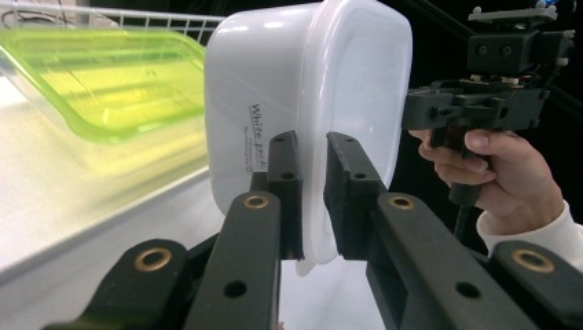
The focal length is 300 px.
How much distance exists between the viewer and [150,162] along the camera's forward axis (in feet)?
0.736

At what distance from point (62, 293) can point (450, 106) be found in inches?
15.37

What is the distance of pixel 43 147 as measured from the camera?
193 millimetres

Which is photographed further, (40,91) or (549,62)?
(549,62)

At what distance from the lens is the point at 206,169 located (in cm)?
24.5

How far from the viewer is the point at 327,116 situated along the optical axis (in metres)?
0.114

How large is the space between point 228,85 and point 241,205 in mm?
86

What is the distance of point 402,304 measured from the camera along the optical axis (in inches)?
2.53

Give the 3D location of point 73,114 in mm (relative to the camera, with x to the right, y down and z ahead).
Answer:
(-117, -27, 158)

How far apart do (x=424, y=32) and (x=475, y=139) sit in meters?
0.960

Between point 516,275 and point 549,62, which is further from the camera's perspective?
point 549,62

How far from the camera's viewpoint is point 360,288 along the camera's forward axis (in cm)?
49.6

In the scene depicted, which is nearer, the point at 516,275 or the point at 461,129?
the point at 516,275

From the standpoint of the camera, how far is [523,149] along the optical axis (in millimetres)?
227

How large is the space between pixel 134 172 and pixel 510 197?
0.306 m

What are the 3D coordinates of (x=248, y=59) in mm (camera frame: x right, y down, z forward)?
(-19, -46, 130)

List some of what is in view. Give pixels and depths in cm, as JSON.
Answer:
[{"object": "container", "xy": [303, 103], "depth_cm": 11.0}]

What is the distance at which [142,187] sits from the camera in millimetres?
205
